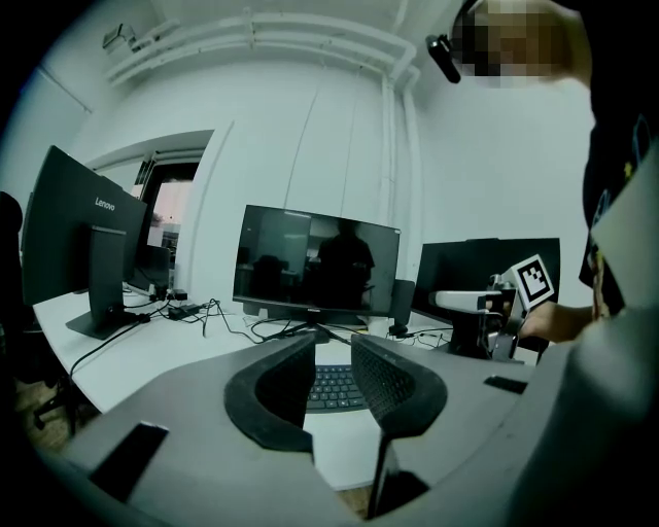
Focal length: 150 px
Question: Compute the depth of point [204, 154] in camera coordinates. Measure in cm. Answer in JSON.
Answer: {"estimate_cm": 65.4}

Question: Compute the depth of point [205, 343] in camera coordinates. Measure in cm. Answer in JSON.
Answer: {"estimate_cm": 36.2}

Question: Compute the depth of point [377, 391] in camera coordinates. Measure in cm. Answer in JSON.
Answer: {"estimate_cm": 7.7}

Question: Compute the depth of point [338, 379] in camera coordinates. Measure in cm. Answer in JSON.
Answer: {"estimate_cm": 31.4}

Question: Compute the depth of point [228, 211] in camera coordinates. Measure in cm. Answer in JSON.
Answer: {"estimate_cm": 71.1}

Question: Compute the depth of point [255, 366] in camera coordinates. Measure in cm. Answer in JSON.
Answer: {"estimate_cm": 6.1}

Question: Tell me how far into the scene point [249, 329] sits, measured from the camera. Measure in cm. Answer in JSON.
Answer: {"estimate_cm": 51.8}

